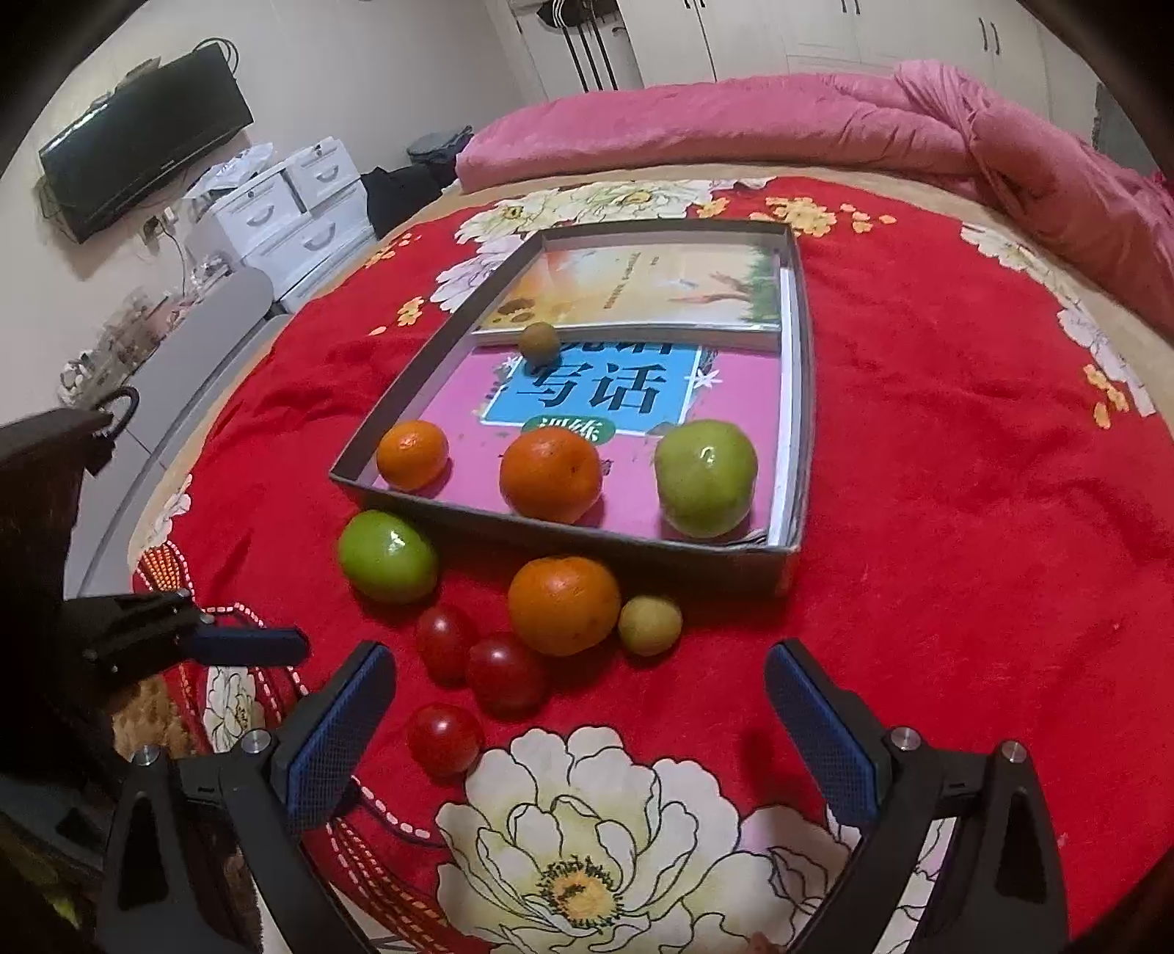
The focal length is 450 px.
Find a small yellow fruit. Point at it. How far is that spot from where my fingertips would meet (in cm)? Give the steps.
Where the fingertips would meet: at (586, 637), depth ≈ 12.9 cm
Small yellow fruit: at (650, 621), depth ≈ 15.2 cm
Forward = object depth − fingertip depth = 15.2 − 12.9 = 2.3 cm
Right of the fingertips ≈ 2.2 cm
Down from the fingertips ≈ 0.1 cm
Total distance = √(forward² + right² + down²) = √(2.3² + 2.2² + 0.1²) = 3.2 cm
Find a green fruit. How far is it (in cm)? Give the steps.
Position in the image: (706, 465)
Opposite edges: (657, 485), (756, 472)
Size in pixels = √((756 − 657)² + (485 − 472)²) = 100 px
True size ≈ 3.6 cm
Depth = focal length × true size / size in pixels = 450 × 3.6 / 100 = 16.2 cm
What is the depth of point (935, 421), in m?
0.17
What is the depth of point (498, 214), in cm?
45.8
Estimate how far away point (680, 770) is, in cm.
13.0
